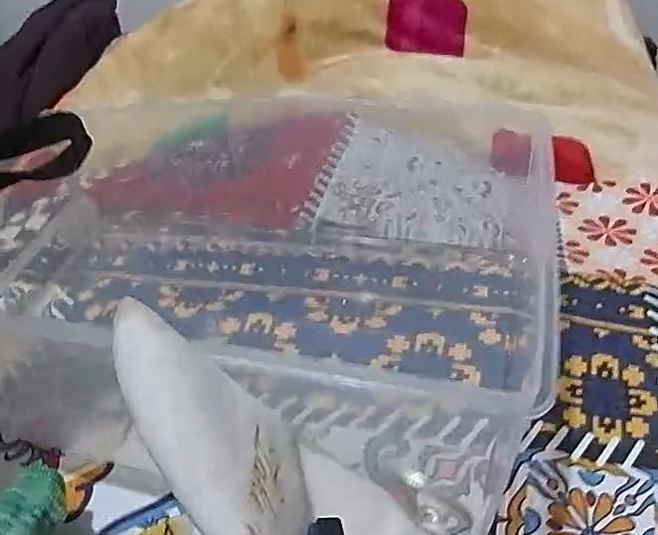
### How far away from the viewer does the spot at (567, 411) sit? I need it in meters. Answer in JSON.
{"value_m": 0.211}

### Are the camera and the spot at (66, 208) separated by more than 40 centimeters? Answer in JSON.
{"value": false}

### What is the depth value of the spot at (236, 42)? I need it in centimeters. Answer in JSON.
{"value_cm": 66.6}

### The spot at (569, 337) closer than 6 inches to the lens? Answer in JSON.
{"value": false}

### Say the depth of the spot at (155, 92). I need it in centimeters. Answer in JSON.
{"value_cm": 69.5}

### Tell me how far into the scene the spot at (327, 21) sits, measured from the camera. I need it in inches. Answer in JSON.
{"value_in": 25.1}

